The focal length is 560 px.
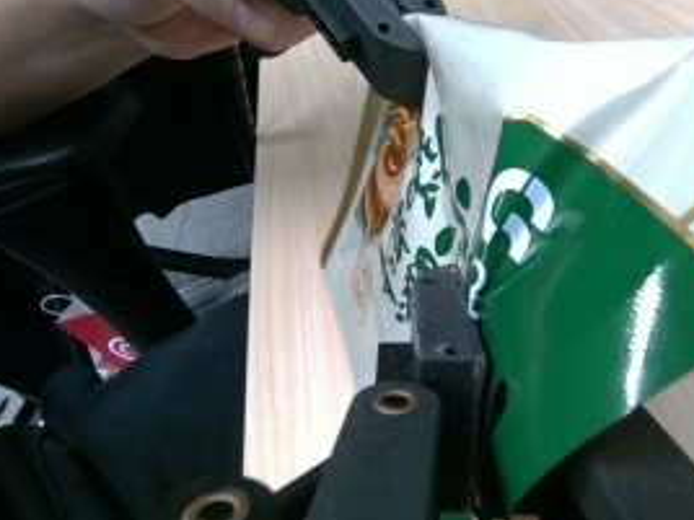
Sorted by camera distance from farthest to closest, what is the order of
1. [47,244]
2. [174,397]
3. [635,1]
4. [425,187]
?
[47,244] → [174,397] → [635,1] → [425,187]

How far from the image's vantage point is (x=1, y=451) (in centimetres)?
31.4

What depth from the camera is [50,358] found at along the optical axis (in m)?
1.245

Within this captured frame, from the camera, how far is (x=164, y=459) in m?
0.281

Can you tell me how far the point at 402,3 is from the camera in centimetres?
13.7

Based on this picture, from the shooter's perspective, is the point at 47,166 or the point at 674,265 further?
the point at 47,166

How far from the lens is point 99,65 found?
0.304 meters

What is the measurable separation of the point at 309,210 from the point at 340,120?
0.071 meters

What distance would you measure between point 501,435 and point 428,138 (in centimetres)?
8.5

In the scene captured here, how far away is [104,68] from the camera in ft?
1.006

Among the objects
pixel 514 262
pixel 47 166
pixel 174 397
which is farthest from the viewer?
pixel 47 166

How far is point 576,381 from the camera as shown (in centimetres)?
6.1

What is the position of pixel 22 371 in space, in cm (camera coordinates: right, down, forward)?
(-65.1, 22.6, 120.6)

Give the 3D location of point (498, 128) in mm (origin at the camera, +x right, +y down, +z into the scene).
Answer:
(22, -19, 81)

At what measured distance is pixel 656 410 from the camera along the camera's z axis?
14.1cm

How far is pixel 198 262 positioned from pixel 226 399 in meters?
1.144

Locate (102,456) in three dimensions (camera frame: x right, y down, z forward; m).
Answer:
(-0.122, 0.100, 0.296)

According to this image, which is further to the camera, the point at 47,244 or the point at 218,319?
the point at 47,244

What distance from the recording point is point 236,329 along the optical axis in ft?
1.064

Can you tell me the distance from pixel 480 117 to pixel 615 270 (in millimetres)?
38

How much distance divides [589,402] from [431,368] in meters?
0.022

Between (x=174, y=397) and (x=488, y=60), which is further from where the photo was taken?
(x=174, y=397)
